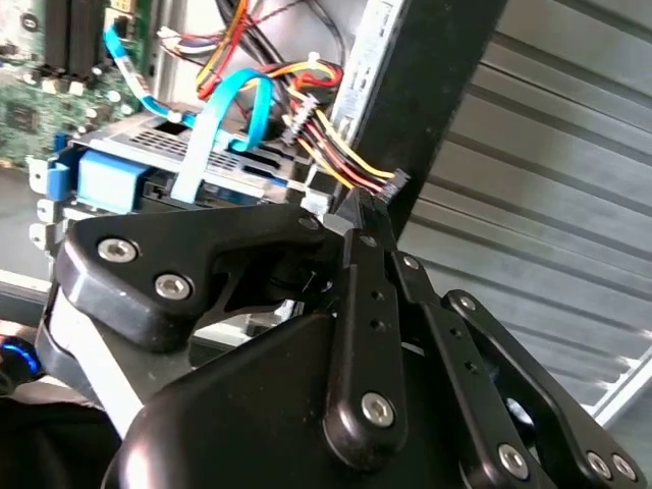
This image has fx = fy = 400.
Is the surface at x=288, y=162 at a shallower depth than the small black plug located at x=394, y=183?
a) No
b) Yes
a
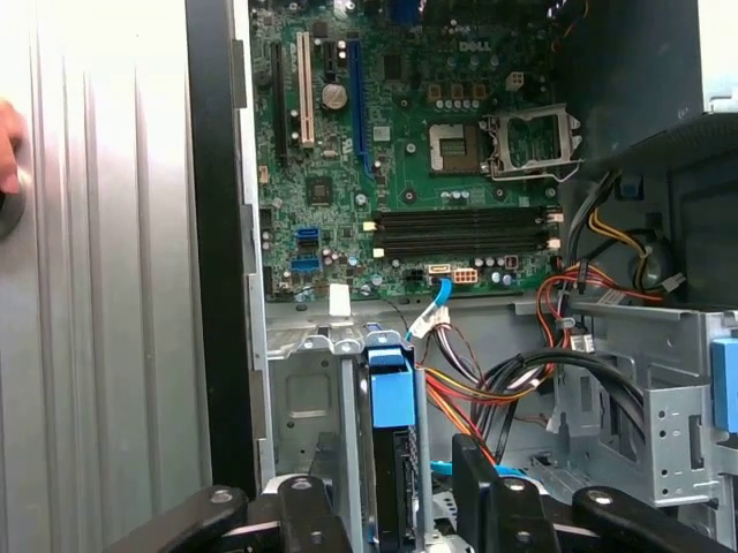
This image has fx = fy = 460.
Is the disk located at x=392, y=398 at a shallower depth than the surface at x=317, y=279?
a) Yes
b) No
a
